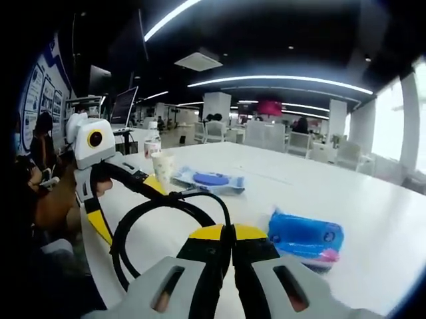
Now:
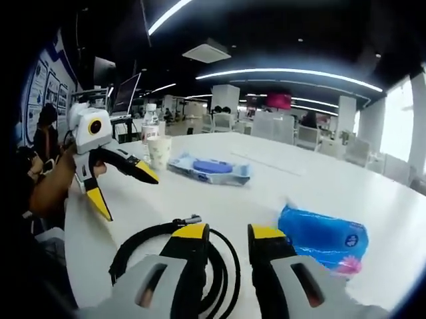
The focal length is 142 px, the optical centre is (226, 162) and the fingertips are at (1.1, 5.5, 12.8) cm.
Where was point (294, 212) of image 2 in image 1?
[281, 217]
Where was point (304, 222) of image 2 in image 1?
[289, 224]
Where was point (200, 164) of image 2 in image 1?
[200, 177]
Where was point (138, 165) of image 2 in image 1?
[146, 181]
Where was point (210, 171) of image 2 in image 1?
[209, 183]
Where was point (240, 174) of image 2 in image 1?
[236, 185]
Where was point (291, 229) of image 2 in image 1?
[279, 229]
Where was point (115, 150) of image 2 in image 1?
[120, 164]
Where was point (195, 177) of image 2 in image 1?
[196, 190]
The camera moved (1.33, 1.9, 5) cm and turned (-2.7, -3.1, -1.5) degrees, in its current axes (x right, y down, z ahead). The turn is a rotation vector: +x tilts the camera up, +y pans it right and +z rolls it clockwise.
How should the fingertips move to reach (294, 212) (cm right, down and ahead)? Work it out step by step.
Same point in image 1: (281, 217)
Lens distortion: too large to triangulate
Depth ≈ 14.3 cm
Right of the camera ≈ 7.8 cm
Down from the camera ≈ 5.9 cm
Offset = (right, down, depth) - fingertips = (7.8, 5.9, 14.3) - (1.1, 5.5, 12.8) = (6.7, 0.4, 1.5) cm
Would the fingertips close on that exact spot? no
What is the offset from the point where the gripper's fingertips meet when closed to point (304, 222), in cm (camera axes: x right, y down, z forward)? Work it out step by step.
Same point in image 1: (289, 224)
Lens distortion: too large to triangulate
Depth ≈ 13.3 cm
Right of the camera ≈ 8.9 cm
Down from the camera ≈ 6.9 cm
Offset = (right, down, depth) - fingertips = (8.9, 6.9, 13.3) - (1.1, 5.5, 12.8) = (7.8, 1.4, 0.5) cm
Would the fingertips close on that exact spot? no
